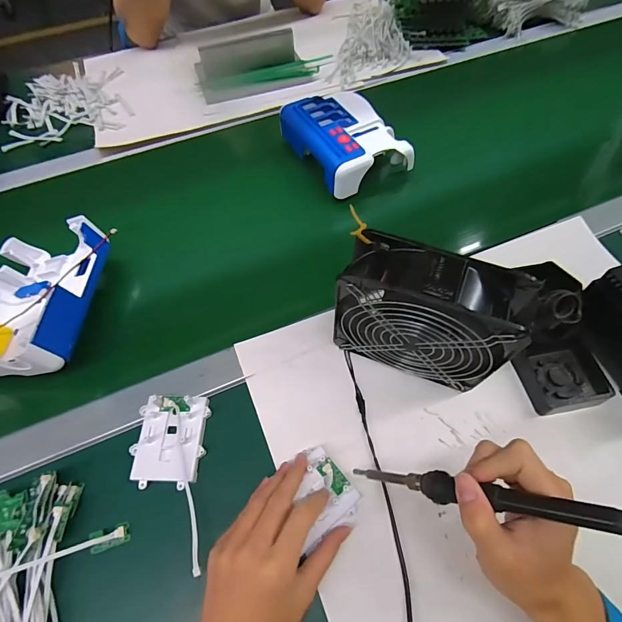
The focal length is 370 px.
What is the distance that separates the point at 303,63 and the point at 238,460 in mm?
695

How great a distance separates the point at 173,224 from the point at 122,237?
93 millimetres

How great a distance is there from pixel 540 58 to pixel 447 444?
84.5cm

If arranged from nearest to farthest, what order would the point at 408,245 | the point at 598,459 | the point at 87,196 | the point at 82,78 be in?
the point at 408,245 < the point at 598,459 < the point at 87,196 < the point at 82,78

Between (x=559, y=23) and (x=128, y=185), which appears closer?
(x=128, y=185)

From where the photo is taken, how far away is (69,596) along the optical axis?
311 mm

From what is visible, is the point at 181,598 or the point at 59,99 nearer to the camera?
the point at 181,598

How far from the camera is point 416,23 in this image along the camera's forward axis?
2.300 ft

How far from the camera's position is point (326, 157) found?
1.644 feet

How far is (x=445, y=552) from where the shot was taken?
1.061ft

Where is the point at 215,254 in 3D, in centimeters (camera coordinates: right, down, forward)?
(-19.4, -11.4, 75.6)

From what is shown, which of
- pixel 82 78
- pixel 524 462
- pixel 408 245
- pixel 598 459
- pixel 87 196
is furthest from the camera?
pixel 82 78

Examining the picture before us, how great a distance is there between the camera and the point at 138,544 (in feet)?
1.106

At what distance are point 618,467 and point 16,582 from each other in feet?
1.812

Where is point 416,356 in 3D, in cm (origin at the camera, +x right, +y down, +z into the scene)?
(10.0, 4.4, 35.6)

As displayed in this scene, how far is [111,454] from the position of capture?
36.0 cm

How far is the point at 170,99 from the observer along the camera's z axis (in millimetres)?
674

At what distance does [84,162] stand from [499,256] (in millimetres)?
675

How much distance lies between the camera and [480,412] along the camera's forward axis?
1.261 ft

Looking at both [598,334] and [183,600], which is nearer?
[183,600]

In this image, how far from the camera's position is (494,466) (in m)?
0.249

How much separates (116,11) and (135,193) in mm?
378

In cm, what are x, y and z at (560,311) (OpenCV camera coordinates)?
(24.9, 0.0, 37.3)
